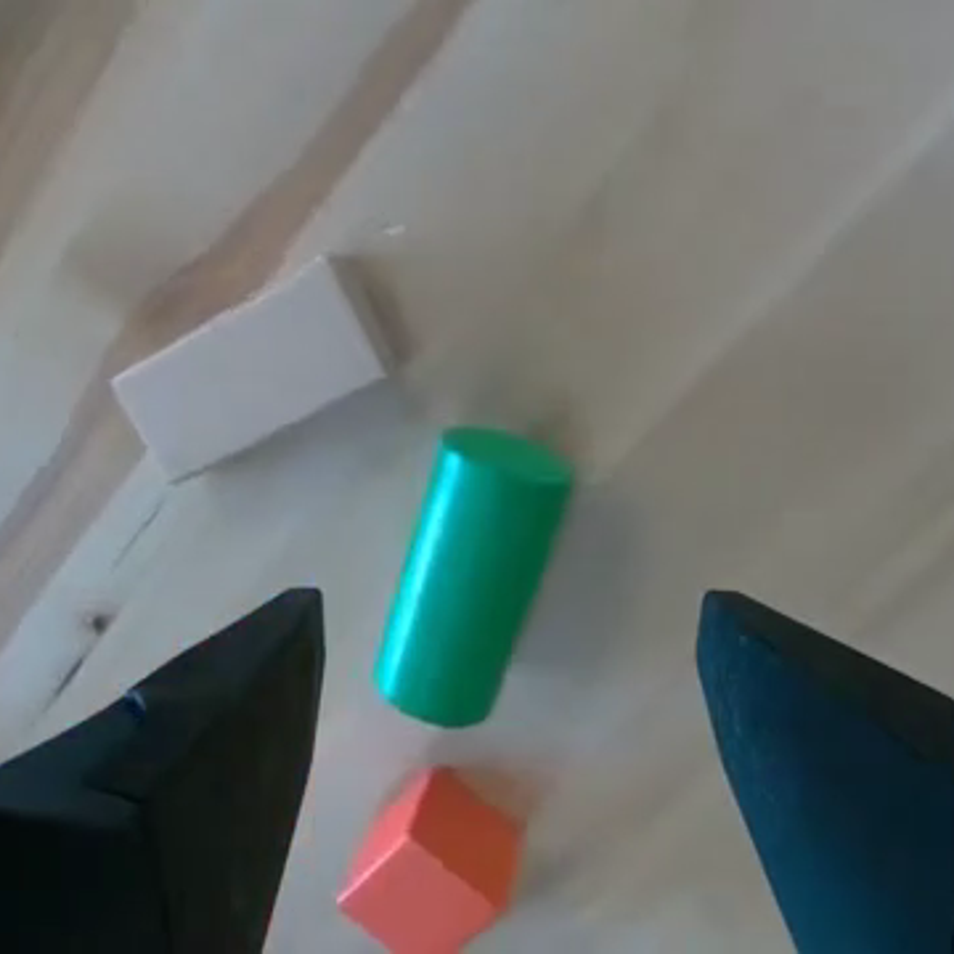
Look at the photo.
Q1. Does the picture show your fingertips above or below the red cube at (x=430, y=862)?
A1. Above.

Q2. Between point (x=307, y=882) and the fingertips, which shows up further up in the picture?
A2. The fingertips.

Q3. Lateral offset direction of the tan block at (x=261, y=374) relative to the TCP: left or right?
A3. Left.

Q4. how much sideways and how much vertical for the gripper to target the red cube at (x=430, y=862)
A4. Left 15 mm, down 105 mm.

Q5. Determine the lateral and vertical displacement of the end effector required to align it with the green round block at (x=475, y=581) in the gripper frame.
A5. Left 5 mm, down 26 mm.

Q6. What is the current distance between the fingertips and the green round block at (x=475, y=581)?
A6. Roughly 73 mm.

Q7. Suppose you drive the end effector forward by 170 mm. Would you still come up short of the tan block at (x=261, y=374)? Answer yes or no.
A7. No.

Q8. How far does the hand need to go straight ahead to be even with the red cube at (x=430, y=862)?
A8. Roughly 70 mm.

